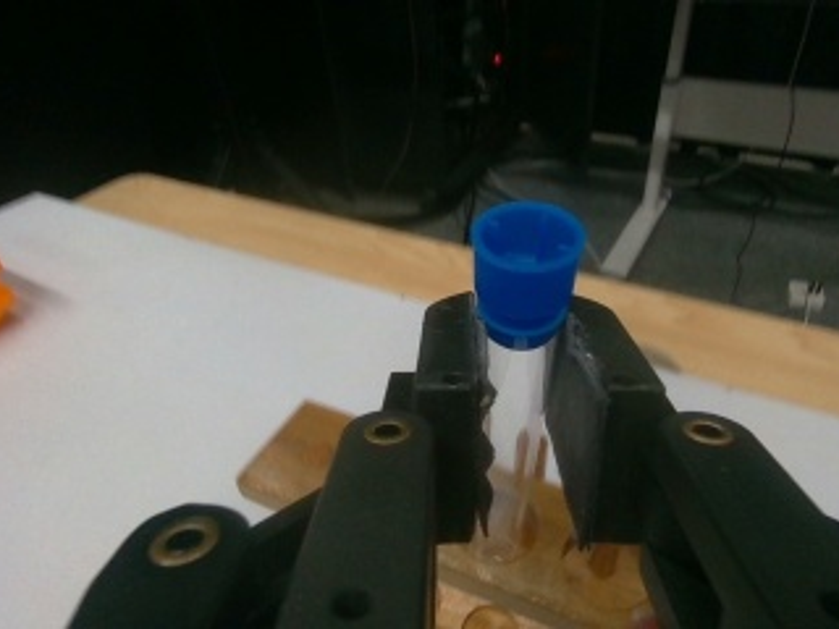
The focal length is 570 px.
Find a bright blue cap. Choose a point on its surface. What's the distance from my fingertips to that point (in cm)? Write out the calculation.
Where the fingertips would meet: pixel (502, 347), depth ~ 11.2 cm
Bright blue cap: pixel (530, 237), depth ~ 7.6 cm
Ahead = object depth - fingertip depth = 7.6 - 11.2 = -3.6 cm
Right of the fingertips ~ 0.1 cm
Down from the fingertips ~ -1.7 cm
Total distance = sqrt(ahead**2 + right**2 + down**2) = sqrt((-3.6)**2 + 0.1**2 + (-1.7)**2) = 4.0 cm
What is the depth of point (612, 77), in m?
1.937
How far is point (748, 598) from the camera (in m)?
0.048
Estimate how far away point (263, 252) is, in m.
0.463
